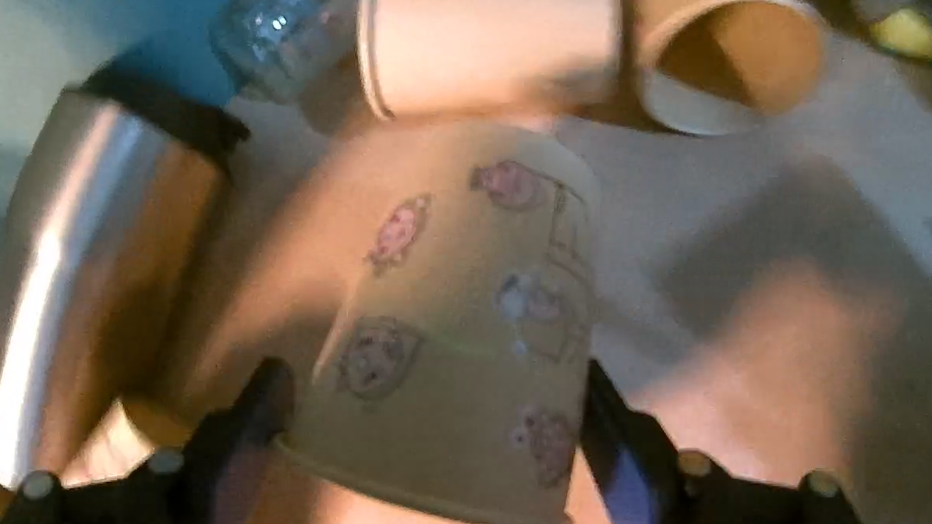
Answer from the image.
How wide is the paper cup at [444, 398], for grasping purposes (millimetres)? 50
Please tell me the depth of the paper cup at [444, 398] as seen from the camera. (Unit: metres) 0.076
